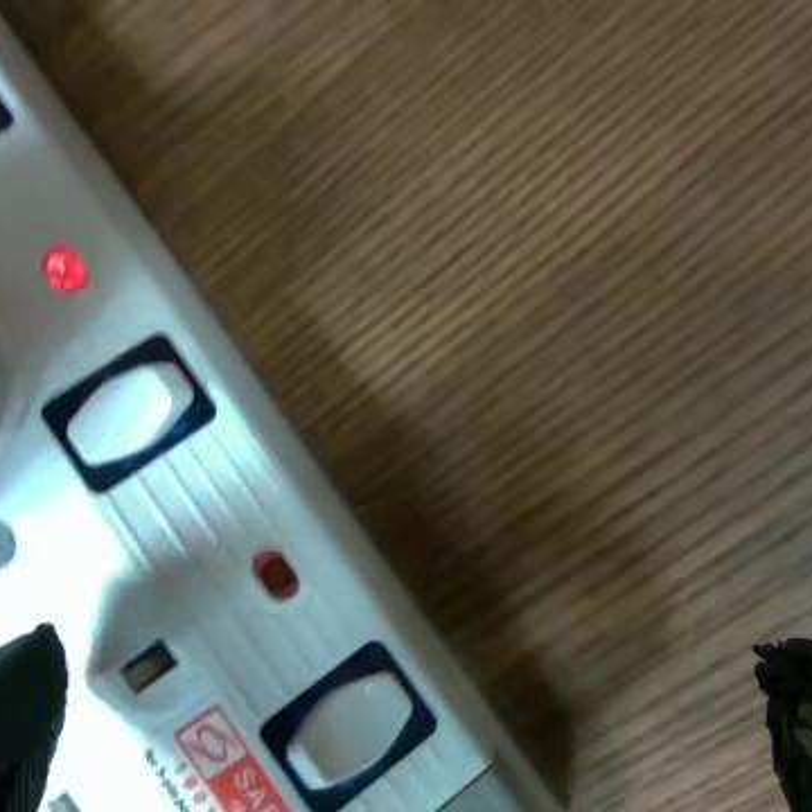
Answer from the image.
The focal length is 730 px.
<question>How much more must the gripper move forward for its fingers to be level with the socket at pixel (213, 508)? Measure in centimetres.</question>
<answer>About 1.7 cm.</answer>
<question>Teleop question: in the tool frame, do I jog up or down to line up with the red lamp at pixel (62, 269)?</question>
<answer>The gripper should go up.</answer>
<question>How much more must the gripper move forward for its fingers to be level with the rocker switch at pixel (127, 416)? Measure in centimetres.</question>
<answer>About 2.3 cm.</answer>
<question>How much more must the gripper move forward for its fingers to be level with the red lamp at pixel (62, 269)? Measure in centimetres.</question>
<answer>About 3.4 cm.</answer>
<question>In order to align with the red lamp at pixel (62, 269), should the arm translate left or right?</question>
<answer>Left, I think.</answer>
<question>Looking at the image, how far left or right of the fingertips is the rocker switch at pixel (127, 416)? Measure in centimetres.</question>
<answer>Maybe 4.2 cm left.</answer>
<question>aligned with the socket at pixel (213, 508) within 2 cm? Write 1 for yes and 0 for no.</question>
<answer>0</answer>
